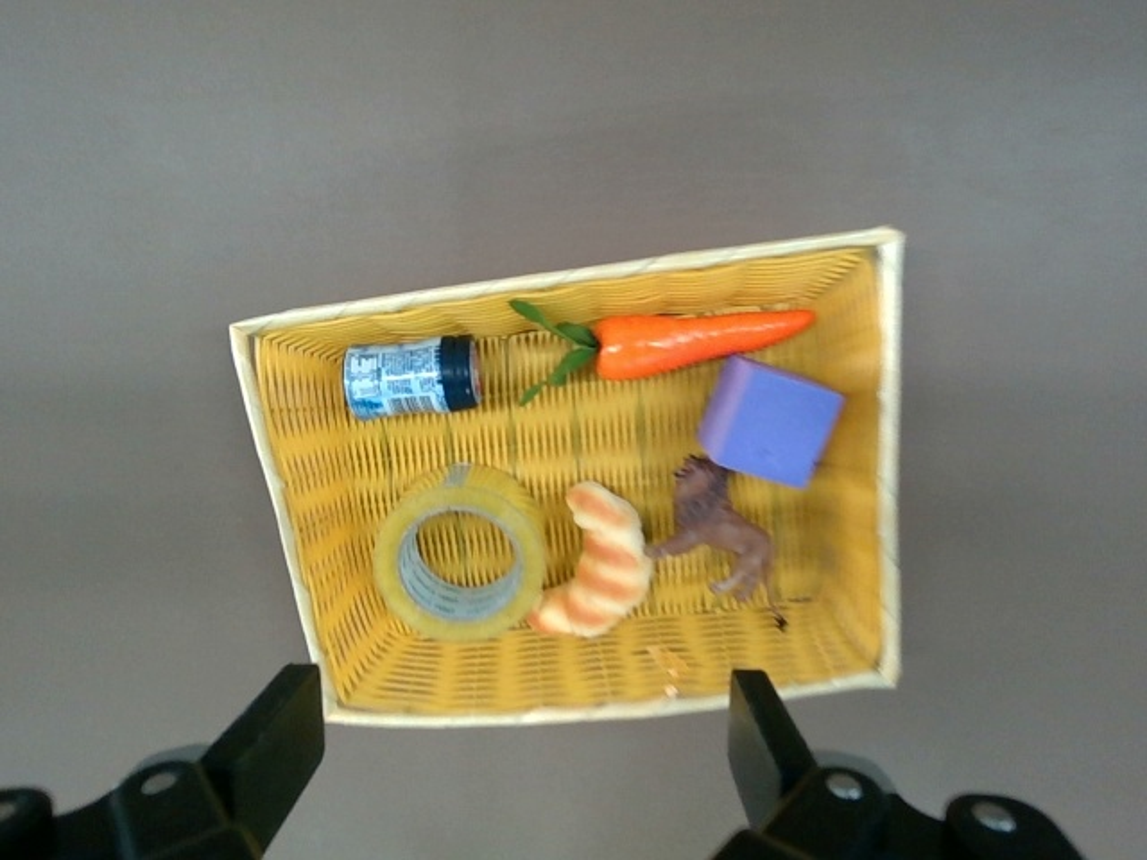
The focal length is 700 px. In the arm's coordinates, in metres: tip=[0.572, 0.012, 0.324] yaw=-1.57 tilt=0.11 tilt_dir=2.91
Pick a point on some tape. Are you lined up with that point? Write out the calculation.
Tape: pixel (443, 610)
Spot straight below the gripper: (568, 417)
Error right in the picture ≈ -0.085 m
Error up in the picture ≈ -0.123 m
Picture right, in the arm's axes = (cos(yaw), sin(yaw)) = (cos(-1.57), sin(-1.57)) = (0.001, -1.000)
Picture up, in the arm's axes = (-sin(yaw), cos(yaw)) = (1.000, 0.001)
Move = error right × picture right + error up × picture up = -0.085 × (0.001, -1.000) + (-0.123) × (1.000, 0.001) = (-0.123, 0.085) m
Target = tip + move = (0.572, 0.012) + (-0.123, 0.085) = (0.449, 0.097) m
Length of the move = √((-0.123)² + 0.085²) = 0.150 m
Lined up (within 0.02 m)? 0.150 ≥ 0.02, so no
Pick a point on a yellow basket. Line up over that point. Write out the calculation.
Yellow basket: pixel (341, 470)
Spot straight below the gripper: (568, 417)
Error right in the picture ≈ -0.159 m
Error up in the picture ≈ -0.035 m
Picture right, in the arm's axes = (cos(yaw), sin(yaw)) = (cos(-1.57), sin(-1.57)) = (0.001, -1.000)
Picture up, in the arm's axes = (-sin(yaw), cos(yaw)) = (1.000, 0.001)
Move = error right × picture right + error up × picture up = -0.159 × (0.001, -1.000) + (-0.035) × (1.000, 0.001) = (-0.035, 0.159) m
Target = tip + move = (0.572, 0.012) + (-0.035, 0.159) = (0.537, 0.171) m
Length of the move = √((-0.035)² + 0.159²) = 0.163 m
Already lined up (within 0.02 m)? 0.163 ≥ 0.02, so no
